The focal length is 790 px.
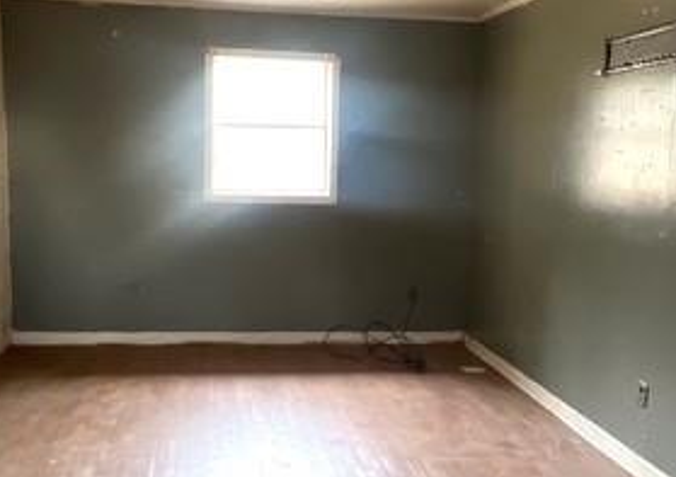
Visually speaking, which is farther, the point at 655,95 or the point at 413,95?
the point at 413,95

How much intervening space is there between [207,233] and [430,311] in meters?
1.62

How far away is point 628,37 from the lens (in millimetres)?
3416

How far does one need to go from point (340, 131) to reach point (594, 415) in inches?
98.3

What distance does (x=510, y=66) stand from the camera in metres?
4.76

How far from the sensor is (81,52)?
4.95m

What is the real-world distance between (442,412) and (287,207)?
188 cm

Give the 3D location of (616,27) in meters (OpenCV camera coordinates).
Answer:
(1.25, -0.95, 3.53)

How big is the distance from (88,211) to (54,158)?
393mm

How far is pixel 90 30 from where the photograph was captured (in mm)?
4948

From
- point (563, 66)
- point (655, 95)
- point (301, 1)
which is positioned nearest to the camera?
point (655, 95)

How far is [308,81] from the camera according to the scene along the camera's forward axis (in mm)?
5318

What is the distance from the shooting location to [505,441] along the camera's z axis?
363cm

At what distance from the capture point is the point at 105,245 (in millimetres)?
5118

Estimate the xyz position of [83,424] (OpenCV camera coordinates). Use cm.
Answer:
(-119, 88, 370)

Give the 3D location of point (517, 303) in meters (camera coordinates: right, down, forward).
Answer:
(1.05, 0.38, 4.60)

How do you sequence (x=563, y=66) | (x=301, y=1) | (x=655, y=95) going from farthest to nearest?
(x=301, y=1) > (x=563, y=66) > (x=655, y=95)

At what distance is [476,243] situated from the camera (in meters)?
5.32

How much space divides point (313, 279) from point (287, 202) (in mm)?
557

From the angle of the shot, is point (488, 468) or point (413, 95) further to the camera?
point (413, 95)

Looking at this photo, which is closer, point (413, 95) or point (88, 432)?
point (88, 432)

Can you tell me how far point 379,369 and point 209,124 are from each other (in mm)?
1921

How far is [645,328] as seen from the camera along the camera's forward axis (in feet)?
10.7
